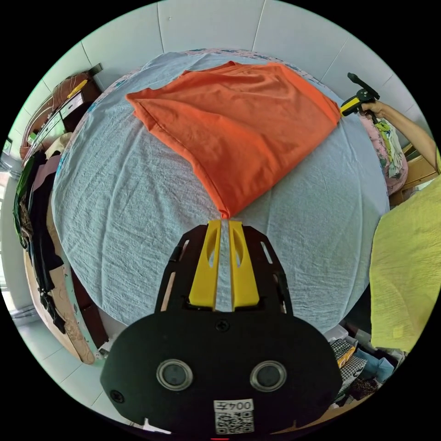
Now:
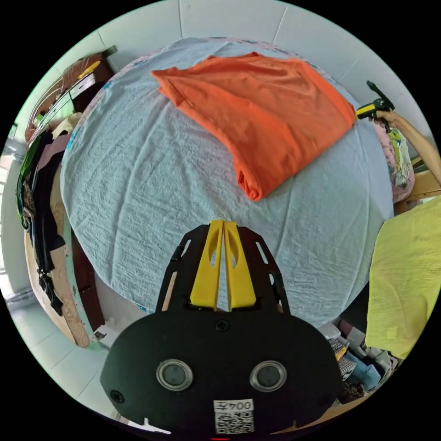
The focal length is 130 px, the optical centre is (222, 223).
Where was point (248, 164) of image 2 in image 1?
[213, 185]
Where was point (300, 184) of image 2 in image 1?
[279, 197]
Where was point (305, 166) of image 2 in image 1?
[284, 176]
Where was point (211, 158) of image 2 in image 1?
[182, 182]
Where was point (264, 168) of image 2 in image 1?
[235, 187]
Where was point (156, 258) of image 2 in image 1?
[138, 284]
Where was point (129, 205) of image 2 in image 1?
[110, 233]
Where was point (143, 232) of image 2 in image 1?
[124, 259]
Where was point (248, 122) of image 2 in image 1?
[219, 138]
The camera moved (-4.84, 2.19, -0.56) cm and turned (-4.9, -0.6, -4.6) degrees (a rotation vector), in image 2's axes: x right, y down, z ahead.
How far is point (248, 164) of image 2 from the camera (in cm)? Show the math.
Match in image 1: (213, 185)
Lens distortion: small
With the camera's turn undone = (213, 185) rotated by (4.9, 0.6, 4.6) degrees = (218, 172)
Shift in x = 218 - 248 = -30 px
Pixels from centre = 218 - 222 = -4 px
Depth = (focal length * move right - pixels from centre * move ahead) / shift = (130 * (-4.84) - (-4) * (-0.56)) / (-30) = (-629.2 - 2.24) / (-30) = -631.44 / (-30) = 21.0 cm
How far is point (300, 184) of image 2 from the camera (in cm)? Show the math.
Match in image 1: (279, 197)
Lens distortion: too large to triangulate
Estimated depth ≈ 25.9 cm
